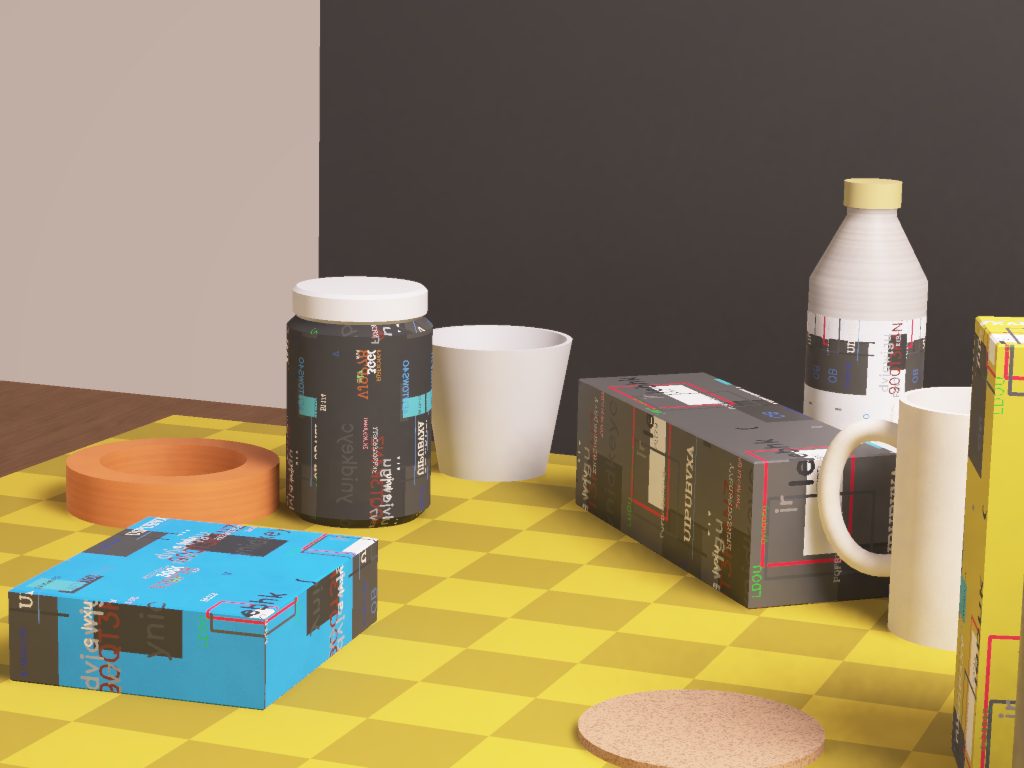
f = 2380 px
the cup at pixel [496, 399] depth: 1.29 metres
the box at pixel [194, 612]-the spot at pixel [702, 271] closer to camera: the box at pixel [194, 612]
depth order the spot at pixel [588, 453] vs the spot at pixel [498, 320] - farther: the spot at pixel [498, 320]
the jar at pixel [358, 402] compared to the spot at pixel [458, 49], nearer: the jar at pixel [358, 402]
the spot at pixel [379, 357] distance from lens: 1.18 metres
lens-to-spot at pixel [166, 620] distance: 0.92 metres
